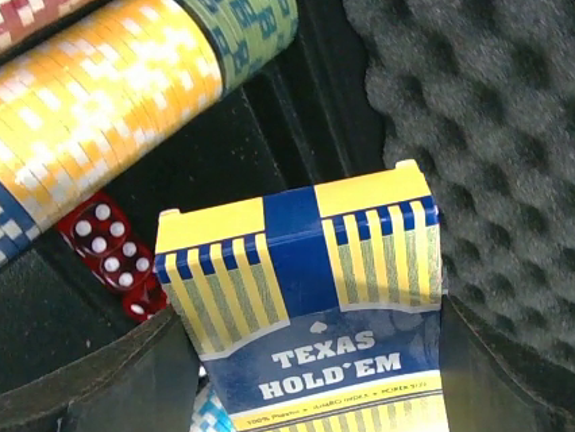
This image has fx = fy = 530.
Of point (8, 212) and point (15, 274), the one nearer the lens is point (8, 212).
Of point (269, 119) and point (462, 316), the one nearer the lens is point (462, 316).
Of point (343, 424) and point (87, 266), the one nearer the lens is point (343, 424).
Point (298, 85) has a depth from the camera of 21 centimeters.
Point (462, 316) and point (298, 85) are 12 centimeters apart.
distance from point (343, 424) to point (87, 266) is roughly 10 centimeters
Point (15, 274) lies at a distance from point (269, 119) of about 11 centimeters.
